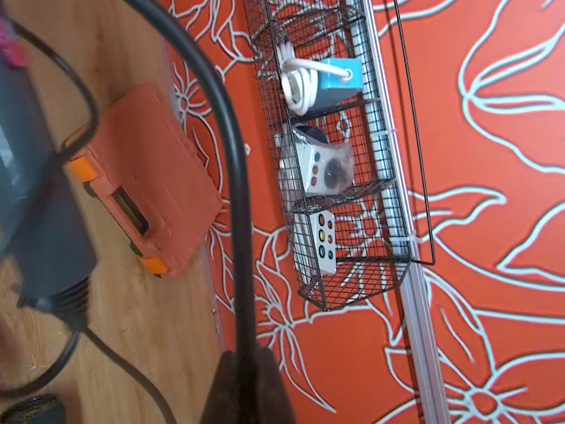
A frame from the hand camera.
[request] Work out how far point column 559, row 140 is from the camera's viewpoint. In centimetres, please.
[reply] 46.7 centimetres
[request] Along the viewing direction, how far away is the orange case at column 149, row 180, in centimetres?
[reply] 53.5 centimetres
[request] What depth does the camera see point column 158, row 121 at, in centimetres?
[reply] 55.8 centimetres
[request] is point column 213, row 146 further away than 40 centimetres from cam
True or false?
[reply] true
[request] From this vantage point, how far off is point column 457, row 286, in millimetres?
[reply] 567 millimetres
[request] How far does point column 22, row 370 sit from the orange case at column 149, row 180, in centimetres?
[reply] 27.8 centimetres
